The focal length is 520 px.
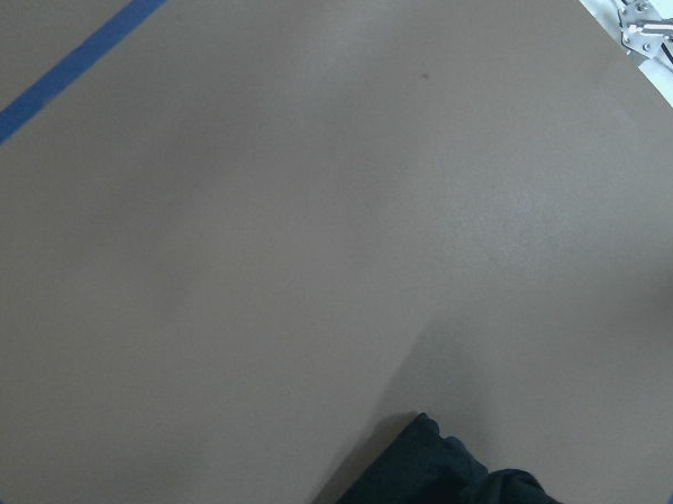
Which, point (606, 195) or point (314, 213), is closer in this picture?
point (314, 213)

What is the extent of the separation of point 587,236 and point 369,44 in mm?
165

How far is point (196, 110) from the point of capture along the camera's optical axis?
244mm

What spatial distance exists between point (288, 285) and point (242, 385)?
5.1cm

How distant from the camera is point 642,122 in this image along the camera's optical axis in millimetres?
325

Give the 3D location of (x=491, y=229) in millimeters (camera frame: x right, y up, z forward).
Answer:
(84, 12, 286)

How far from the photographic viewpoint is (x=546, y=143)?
0.303 meters

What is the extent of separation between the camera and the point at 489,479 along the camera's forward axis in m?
0.258

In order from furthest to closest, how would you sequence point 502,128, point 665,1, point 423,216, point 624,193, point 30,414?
point 665,1, point 624,193, point 502,128, point 423,216, point 30,414

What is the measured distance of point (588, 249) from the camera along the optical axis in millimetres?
304

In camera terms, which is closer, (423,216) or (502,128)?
(423,216)

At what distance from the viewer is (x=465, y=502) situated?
0.253 m

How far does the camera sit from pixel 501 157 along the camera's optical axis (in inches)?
11.51

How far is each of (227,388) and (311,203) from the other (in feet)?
0.314

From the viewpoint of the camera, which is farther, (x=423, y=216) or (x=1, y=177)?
(x=423, y=216)

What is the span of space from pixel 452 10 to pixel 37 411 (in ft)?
0.934

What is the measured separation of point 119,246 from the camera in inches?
8.95

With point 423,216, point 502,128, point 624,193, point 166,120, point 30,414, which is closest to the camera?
point 30,414

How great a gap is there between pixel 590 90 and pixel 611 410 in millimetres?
188

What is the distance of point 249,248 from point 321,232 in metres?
0.036

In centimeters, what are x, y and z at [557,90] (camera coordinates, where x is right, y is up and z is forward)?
(12.9, 9.5, 30.8)

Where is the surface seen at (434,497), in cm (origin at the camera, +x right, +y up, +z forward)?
(4.7, -11.8, 25.0)

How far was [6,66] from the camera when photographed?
0.220 m
